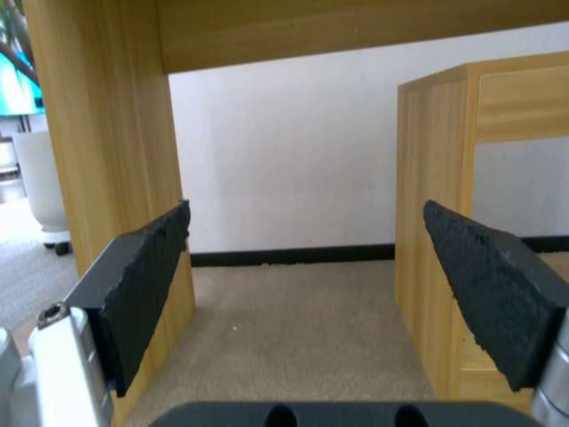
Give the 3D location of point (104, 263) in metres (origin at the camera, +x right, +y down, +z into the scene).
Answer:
(-0.055, 0.010, 0.086)

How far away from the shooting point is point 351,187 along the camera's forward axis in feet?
3.52

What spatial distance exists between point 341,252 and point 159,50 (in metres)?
0.78

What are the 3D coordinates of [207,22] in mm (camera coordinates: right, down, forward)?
(-212, -389, 769)

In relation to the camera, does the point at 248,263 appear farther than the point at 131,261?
Yes

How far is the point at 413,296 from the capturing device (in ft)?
2.25

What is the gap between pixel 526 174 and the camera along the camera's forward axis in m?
0.99

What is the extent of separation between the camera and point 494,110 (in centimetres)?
40.5

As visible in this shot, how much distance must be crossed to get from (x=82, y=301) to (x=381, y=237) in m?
1.09

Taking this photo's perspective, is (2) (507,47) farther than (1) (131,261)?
Yes

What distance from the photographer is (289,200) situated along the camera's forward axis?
1110mm

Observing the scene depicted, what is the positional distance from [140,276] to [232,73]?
3.431 ft

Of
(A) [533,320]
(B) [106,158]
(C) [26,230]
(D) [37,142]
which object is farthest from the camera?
(C) [26,230]

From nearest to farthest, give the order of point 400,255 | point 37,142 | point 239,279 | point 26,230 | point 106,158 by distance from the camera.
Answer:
point 106,158, point 400,255, point 239,279, point 37,142, point 26,230

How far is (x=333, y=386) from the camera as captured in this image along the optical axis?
62.2cm

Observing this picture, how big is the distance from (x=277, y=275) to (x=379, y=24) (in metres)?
0.69

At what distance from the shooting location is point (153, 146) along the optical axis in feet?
2.37

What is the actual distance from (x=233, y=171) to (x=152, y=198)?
43.1 cm

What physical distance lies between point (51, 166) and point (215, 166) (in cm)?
94.1

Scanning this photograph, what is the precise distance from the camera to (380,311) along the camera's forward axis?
32.89 inches

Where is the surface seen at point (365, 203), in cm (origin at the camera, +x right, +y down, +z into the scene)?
(29.5, -3.5, 107.3)

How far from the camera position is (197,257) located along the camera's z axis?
1201 millimetres
